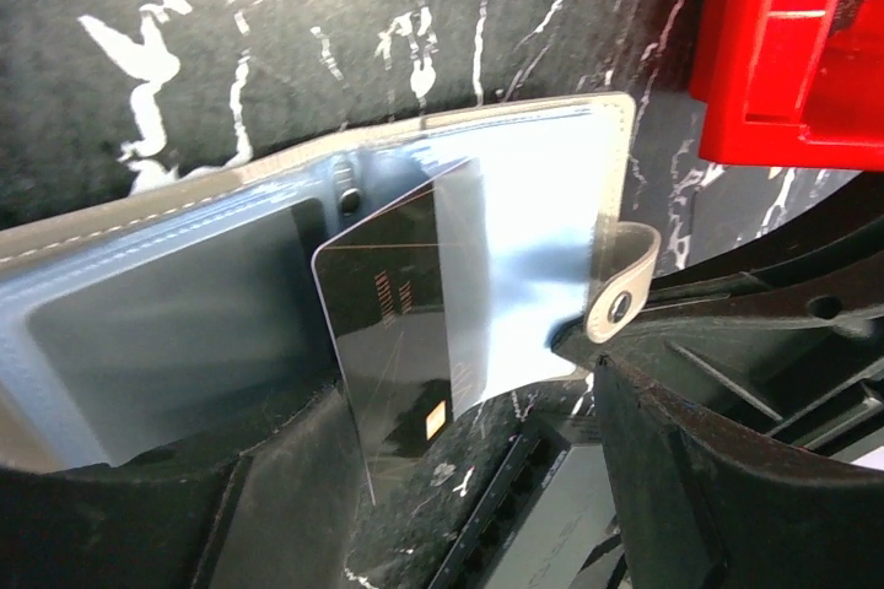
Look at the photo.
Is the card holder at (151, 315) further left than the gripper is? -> Yes.
